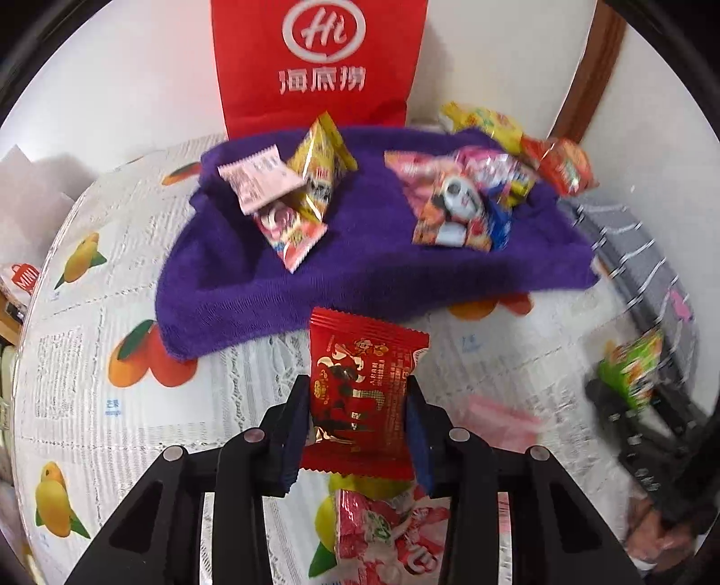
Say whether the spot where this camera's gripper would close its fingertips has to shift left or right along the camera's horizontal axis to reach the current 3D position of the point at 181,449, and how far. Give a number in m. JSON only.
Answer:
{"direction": "left", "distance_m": 0.053}

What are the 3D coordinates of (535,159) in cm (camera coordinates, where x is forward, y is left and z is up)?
(31.0, -27.7, 23.7)

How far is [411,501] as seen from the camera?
0.371 ft

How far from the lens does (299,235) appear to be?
0.594 feet

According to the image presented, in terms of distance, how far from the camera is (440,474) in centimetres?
6.5

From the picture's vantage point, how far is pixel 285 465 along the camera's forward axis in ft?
0.229

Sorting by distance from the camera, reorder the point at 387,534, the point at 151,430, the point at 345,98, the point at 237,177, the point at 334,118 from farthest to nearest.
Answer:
the point at 334,118
the point at 345,98
the point at 237,177
the point at 151,430
the point at 387,534

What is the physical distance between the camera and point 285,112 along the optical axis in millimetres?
244

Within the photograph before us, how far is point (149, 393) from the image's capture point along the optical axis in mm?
131

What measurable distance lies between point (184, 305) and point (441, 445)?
13.6 cm

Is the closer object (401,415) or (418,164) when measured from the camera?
(401,415)

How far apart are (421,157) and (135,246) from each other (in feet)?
0.856

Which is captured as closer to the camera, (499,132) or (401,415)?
(401,415)

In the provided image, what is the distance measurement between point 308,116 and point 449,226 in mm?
217

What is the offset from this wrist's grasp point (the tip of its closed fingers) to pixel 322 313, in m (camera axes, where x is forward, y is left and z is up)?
(-0.015, 0.013, 0.034)

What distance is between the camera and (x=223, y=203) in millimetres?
162

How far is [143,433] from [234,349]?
3.26 inches

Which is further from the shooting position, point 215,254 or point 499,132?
point 499,132

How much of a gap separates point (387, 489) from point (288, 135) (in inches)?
12.11

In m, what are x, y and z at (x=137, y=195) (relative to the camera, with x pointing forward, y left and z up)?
(0.231, 0.258, 0.139)

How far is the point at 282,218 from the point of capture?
0.181 meters

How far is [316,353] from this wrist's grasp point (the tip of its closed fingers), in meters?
0.033

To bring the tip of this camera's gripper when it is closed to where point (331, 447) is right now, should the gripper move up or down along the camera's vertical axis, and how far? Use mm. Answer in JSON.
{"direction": "down", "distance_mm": 20}

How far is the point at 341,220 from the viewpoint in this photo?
0.209 meters

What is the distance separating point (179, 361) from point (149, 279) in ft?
0.266

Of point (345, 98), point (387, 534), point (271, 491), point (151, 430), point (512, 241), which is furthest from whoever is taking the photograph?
point (345, 98)

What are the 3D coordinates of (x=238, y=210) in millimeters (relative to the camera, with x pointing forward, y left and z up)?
(174, 82, 72)
